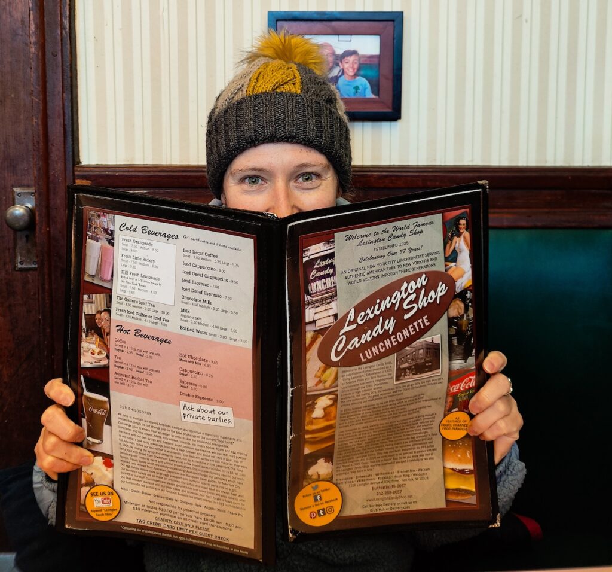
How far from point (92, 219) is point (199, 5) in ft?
2.82

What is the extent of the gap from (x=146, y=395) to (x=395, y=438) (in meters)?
0.31

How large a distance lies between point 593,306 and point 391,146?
23.6 inches

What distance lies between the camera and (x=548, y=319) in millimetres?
1320

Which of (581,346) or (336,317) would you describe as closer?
(336,317)

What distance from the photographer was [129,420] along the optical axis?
0.70m

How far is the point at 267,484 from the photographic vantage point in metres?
0.69

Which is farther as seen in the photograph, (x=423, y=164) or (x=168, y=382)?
(x=423, y=164)

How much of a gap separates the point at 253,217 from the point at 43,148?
89 centimetres

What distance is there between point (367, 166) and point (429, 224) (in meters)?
0.73

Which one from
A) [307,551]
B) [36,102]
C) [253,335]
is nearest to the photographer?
[253,335]

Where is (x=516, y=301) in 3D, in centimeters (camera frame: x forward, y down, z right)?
(131, 4, 48)

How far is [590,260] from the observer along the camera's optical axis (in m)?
1.33

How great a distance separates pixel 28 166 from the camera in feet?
4.38

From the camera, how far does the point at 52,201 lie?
1345 millimetres

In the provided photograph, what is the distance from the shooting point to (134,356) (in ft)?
2.26

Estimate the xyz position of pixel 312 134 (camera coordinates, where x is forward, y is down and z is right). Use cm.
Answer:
(96, -25, 1)

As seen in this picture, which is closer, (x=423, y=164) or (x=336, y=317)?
(x=336, y=317)

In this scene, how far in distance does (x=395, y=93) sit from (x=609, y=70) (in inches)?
20.5

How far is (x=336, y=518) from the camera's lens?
708mm

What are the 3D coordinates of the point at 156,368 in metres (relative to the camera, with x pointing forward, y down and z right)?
(0.68, 0.10, -0.18)

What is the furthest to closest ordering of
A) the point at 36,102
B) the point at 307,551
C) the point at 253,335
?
the point at 36,102 → the point at 307,551 → the point at 253,335

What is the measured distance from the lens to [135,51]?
1.33 m
